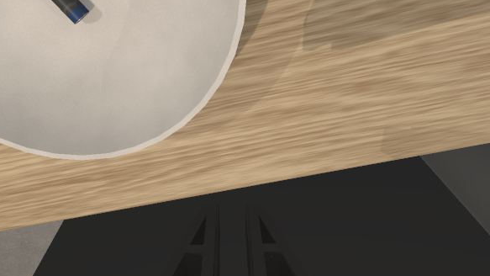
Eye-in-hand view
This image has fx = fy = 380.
How far from the tips of my gripper is the bowl located at x=102, y=60? I need it in m. Number only. Answer: 0.134
Ignoring left-right and up-down, how far ahead of the fingers along the gripper's axis is point x=126, y=14? I need it in m. Number only. Answer: 0.110
What is the two-direction offset between the gripper axis and point x=126, y=14? I need it in m. Answer: left: 0.056; up: 0.048
From the tips of the fingers, how far is it to point x=60, y=95? I need it in m. Number only. Answer: 0.138
Robot, how far are your fingertips from point x=354, y=160? I need it in m. Number only. Answer: 0.149
